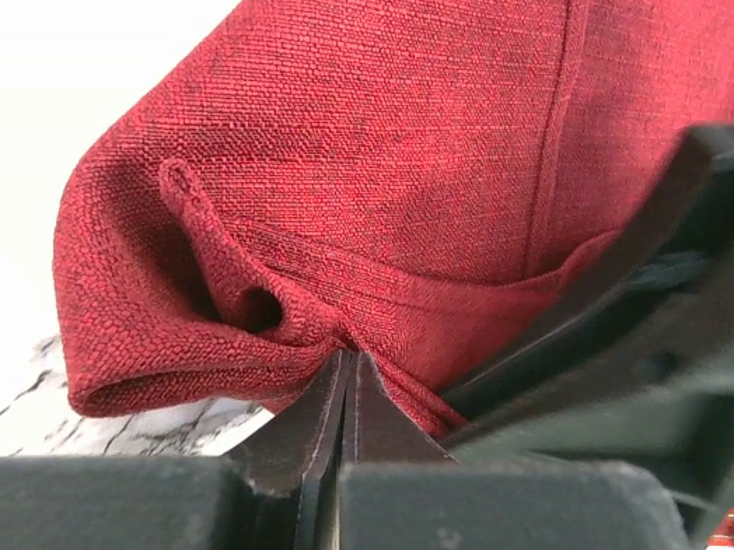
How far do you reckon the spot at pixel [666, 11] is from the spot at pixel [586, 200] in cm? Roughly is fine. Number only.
7
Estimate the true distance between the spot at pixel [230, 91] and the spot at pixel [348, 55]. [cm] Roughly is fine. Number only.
3
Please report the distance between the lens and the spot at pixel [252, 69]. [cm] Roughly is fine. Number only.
12
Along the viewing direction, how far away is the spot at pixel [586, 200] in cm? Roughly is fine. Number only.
20
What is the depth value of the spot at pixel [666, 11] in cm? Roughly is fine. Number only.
20
